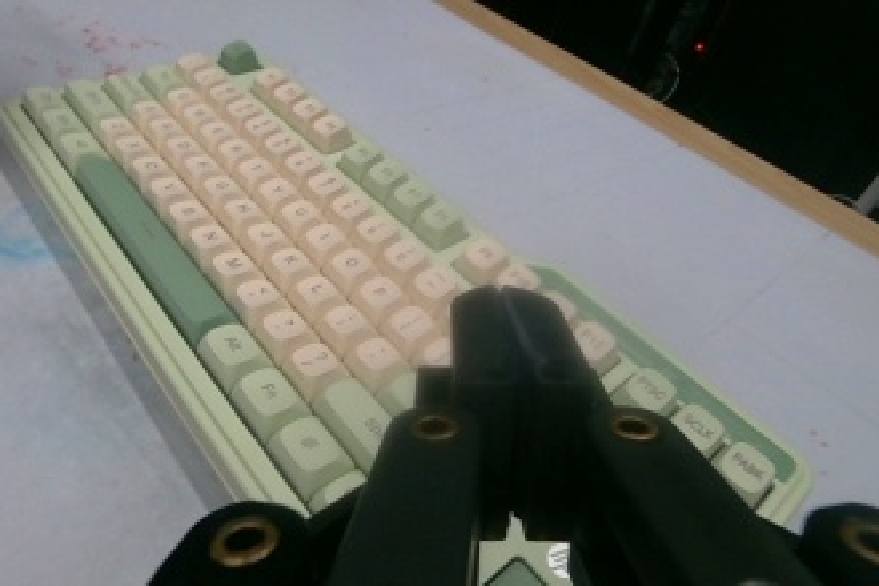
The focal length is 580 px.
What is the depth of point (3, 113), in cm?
27.8
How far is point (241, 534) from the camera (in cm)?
6.1
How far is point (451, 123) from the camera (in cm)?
39.2
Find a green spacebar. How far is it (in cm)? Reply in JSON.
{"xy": [193, 302], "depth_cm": 20.5}
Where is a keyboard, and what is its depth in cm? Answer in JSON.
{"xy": [281, 257], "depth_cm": 22.5}
